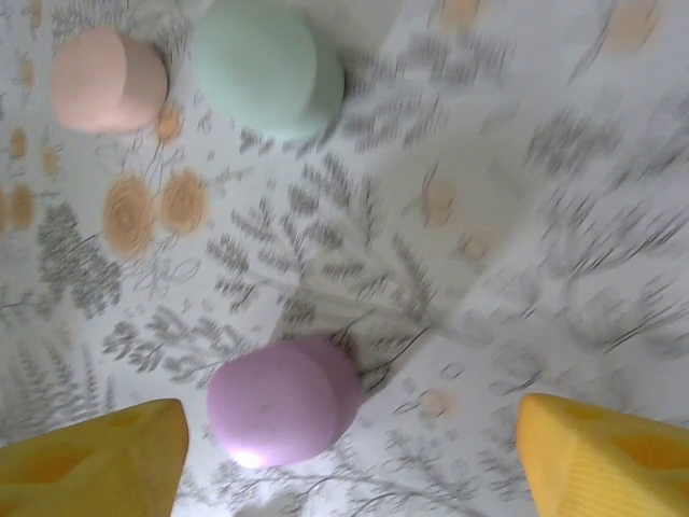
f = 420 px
[INFO] sensor-to-pixel (612,271) distance: 11.6cm
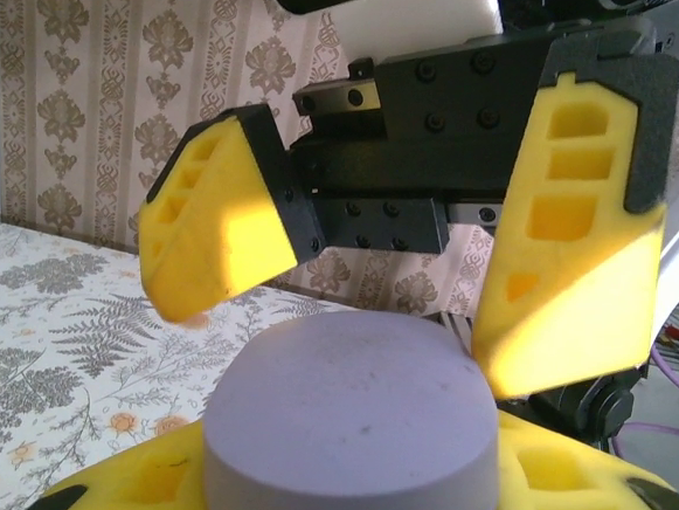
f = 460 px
[INFO] sensor-to-pixel (56,252) distance: 60.7cm
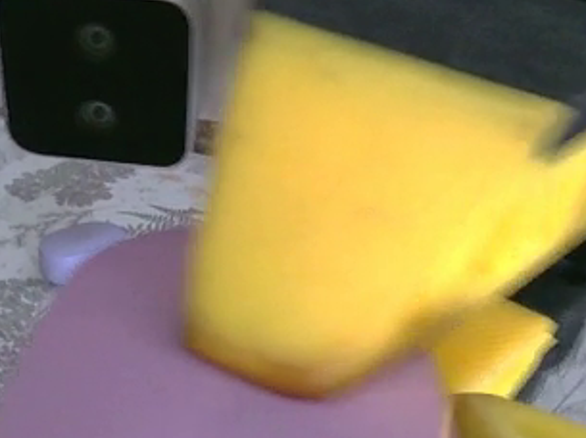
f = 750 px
[INFO] sensor-to-pixel (106,294) distance: 7.6cm
